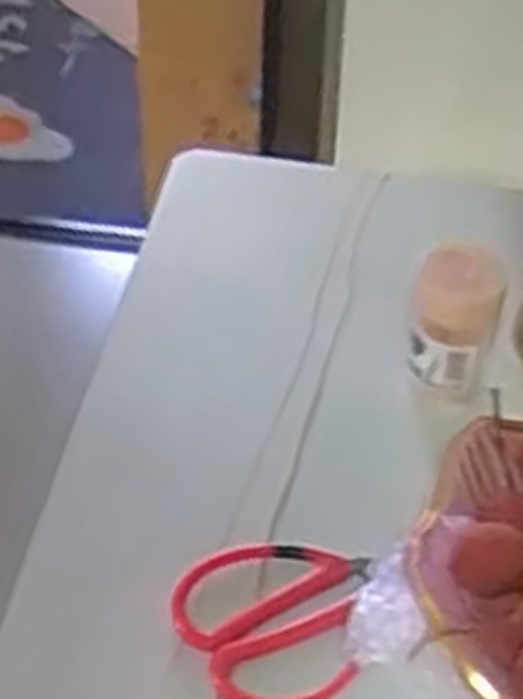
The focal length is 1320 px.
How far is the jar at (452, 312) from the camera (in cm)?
74.1
